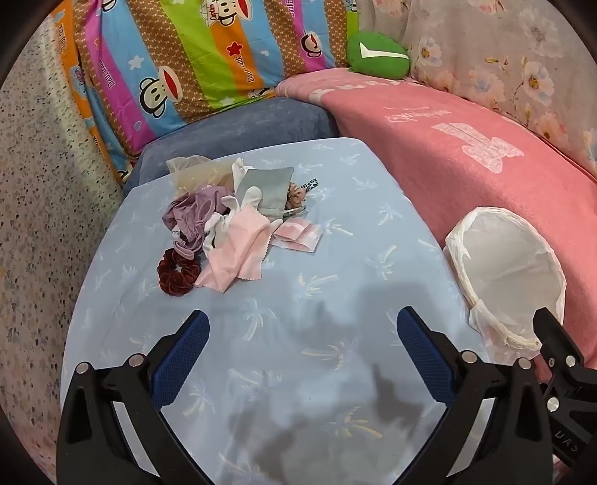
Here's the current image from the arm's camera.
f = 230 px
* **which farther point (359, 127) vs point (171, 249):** point (359, 127)
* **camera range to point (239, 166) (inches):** 14
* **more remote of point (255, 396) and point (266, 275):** point (266, 275)
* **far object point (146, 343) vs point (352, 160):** point (352, 160)
